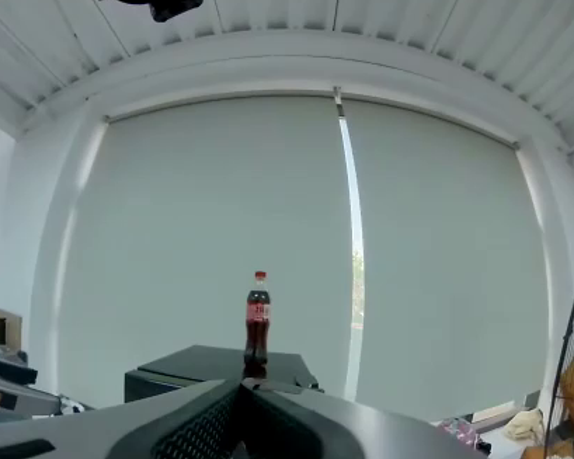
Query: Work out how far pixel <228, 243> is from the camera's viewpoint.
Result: 100.1 cm
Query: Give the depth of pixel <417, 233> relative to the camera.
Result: 109.7 cm
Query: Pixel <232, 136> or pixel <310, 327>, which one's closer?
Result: pixel <310, 327>
